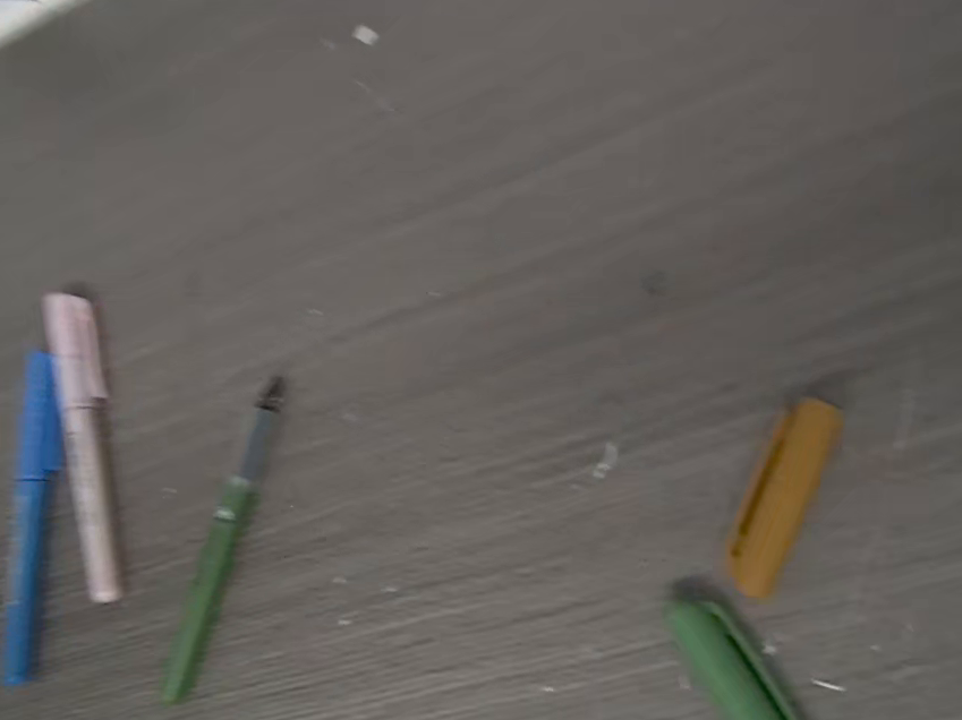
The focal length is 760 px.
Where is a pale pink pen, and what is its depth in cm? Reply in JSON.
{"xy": [73, 333], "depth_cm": 35.6}
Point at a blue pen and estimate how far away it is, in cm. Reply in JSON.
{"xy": [43, 428], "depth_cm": 35.2}
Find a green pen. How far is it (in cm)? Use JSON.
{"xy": [239, 494], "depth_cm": 30.2}
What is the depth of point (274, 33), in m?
0.374
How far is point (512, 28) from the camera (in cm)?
32.1
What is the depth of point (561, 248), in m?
0.286
